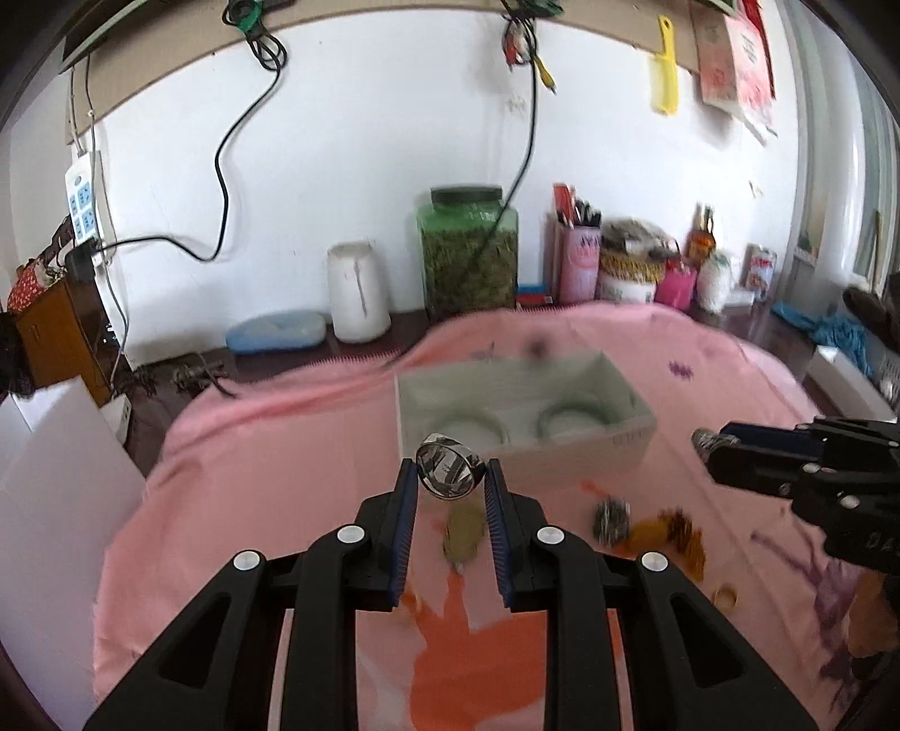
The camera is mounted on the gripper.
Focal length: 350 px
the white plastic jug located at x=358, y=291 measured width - 0.071 m
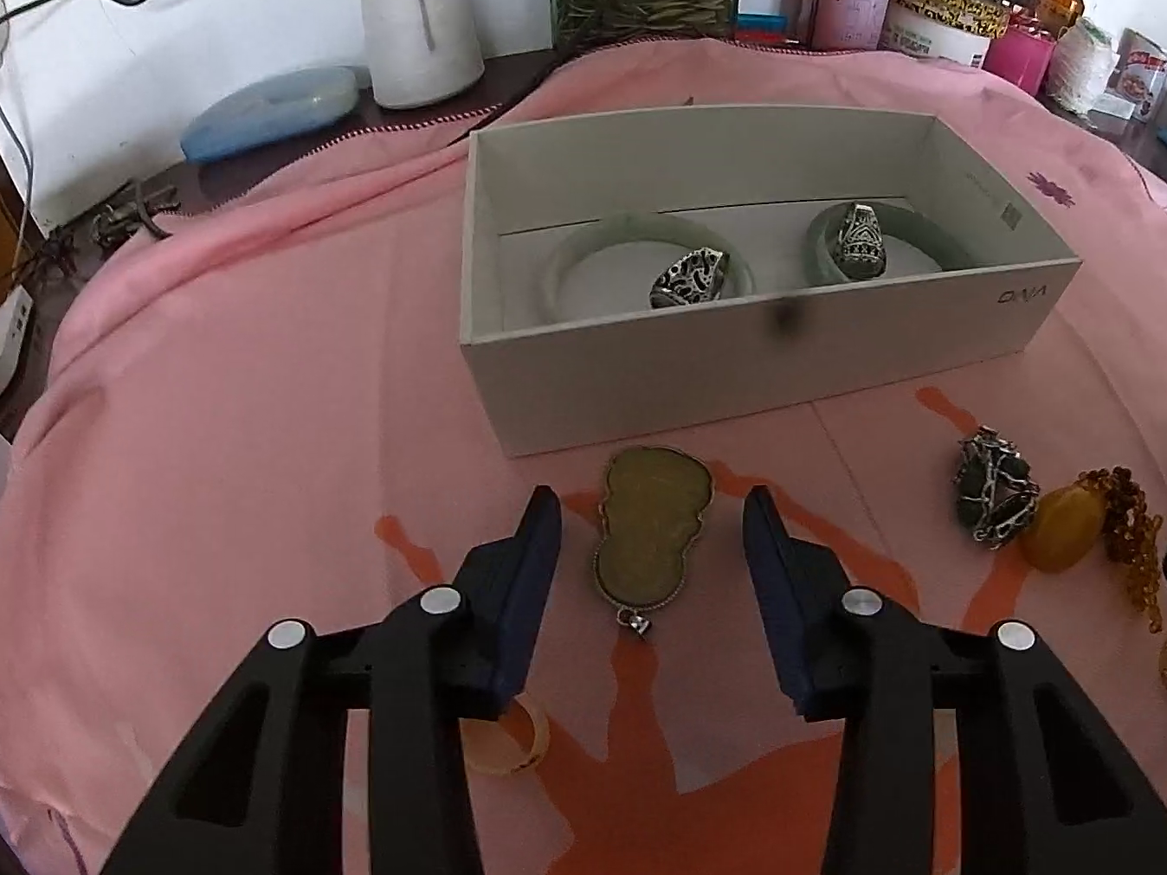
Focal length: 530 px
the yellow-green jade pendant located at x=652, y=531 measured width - 0.023 m
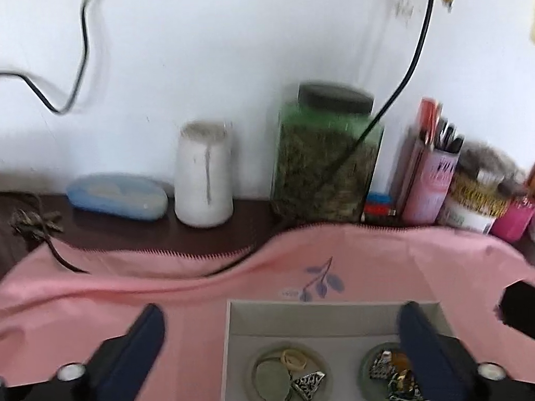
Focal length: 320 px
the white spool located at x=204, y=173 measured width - 0.066 m
